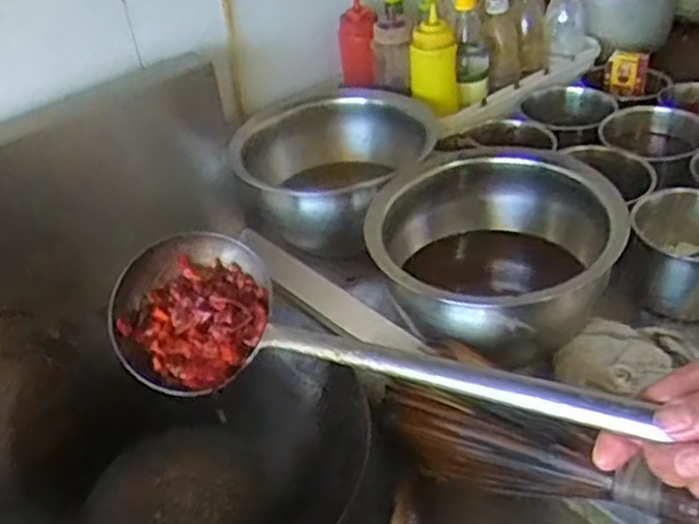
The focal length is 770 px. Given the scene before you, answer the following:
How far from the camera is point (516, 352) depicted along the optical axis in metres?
0.824

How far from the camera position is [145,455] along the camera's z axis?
77.5 centimetres

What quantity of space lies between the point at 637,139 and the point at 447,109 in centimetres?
28.2

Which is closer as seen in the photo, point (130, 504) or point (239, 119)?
point (130, 504)

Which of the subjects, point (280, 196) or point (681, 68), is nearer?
point (280, 196)

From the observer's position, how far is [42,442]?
2.394 ft

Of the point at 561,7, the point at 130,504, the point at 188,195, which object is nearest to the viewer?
the point at 130,504

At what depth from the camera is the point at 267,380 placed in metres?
0.739

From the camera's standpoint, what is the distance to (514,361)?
2.767ft

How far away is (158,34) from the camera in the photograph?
1.011 m

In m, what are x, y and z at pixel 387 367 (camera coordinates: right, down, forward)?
(0.025, 0.068, 0.497)

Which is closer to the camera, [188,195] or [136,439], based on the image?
[136,439]

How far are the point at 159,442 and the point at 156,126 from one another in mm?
423

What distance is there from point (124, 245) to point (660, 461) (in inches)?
30.62

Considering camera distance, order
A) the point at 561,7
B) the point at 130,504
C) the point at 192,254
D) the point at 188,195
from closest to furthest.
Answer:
the point at 192,254 < the point at 130,504 < the point at 188,195 < the point at 561,7

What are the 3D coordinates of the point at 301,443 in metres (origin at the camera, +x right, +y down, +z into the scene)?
(-0.046, 0.177, 0.752)

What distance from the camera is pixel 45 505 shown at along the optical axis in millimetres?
660

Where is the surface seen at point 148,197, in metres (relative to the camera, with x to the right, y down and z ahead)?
(-0.268, -0.086, 1.035)

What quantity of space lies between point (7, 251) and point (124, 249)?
174 millimetres

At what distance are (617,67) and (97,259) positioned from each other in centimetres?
87.4

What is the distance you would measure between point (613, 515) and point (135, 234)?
2.212 ft

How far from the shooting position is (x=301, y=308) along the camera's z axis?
1019 millimetres

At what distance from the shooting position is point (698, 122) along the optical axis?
1132 millimetres
